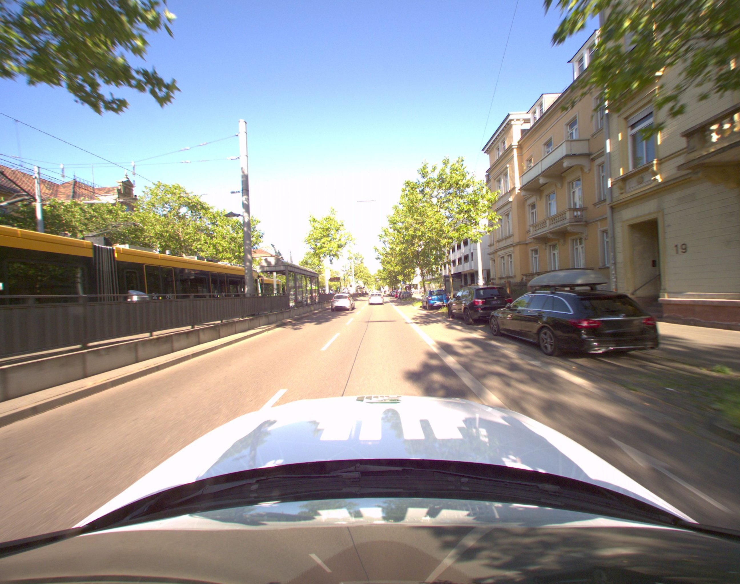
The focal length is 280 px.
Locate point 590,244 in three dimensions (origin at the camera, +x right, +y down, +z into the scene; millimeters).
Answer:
(13697, -2886, 17608)

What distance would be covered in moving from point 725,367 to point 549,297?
281cm

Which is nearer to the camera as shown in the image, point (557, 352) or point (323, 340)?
point (557, 352)

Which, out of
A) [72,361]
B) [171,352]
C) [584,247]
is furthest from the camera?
[584,247]

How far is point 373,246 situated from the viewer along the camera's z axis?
2675 centimetres

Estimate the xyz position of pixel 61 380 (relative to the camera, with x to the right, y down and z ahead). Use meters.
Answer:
(-4.98, 1.41, 4.40)

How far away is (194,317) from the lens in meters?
7.86

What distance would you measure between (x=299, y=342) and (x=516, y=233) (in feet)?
78.1

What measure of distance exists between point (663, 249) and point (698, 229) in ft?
3.53

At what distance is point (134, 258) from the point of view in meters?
10.2

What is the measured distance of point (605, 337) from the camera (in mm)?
5267

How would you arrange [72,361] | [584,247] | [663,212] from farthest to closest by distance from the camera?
[584,247], [663,212], [72,361]

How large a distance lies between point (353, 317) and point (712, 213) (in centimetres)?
1445

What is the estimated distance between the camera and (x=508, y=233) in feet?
89.9

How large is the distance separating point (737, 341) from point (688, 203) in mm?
4709

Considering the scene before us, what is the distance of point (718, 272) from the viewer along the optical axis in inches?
310

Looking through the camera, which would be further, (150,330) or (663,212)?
(663,212)

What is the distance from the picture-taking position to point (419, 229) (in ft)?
64.3

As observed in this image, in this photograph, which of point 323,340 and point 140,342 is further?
point 323,340

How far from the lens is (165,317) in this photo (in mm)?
6787

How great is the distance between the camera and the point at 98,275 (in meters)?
8.97

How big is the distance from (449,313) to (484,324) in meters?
3.39

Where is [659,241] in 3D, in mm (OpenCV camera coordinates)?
(9698, -1627, 9429)
